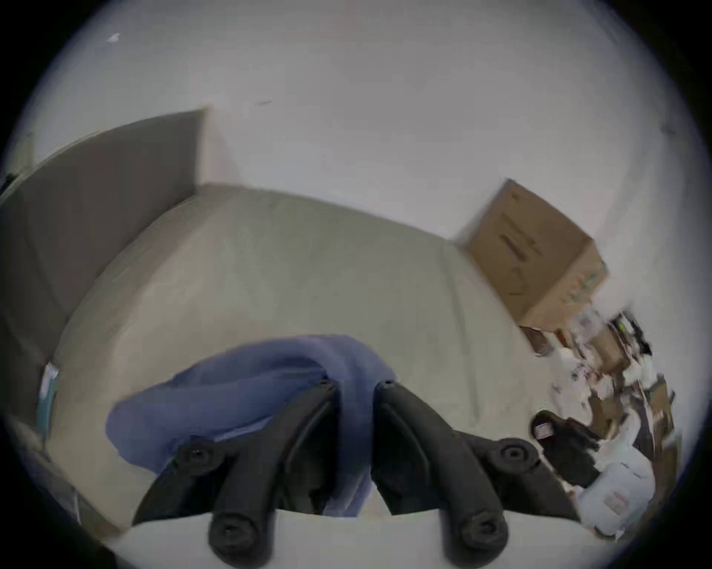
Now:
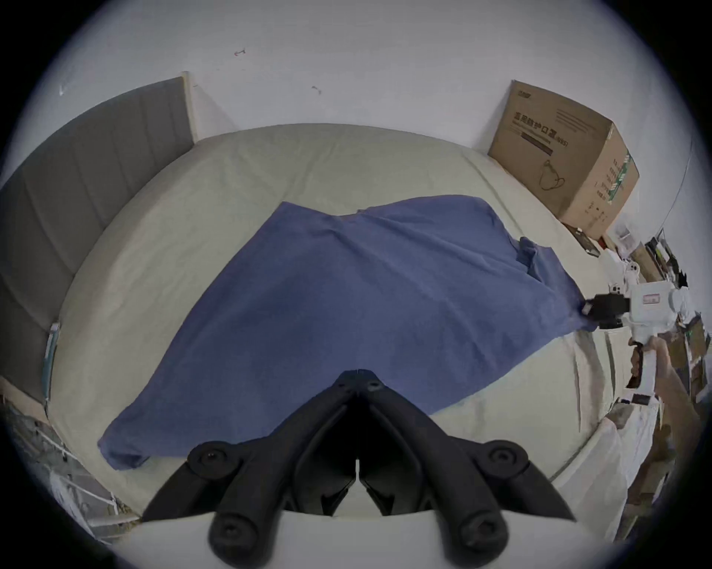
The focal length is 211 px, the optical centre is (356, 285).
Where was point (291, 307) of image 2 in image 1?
hidden
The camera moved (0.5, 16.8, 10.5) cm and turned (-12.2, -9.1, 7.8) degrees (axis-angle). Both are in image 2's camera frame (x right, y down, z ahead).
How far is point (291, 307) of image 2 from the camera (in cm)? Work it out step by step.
In image 1: hidden, so can't triangulate
Depth ~ 21.5 cm
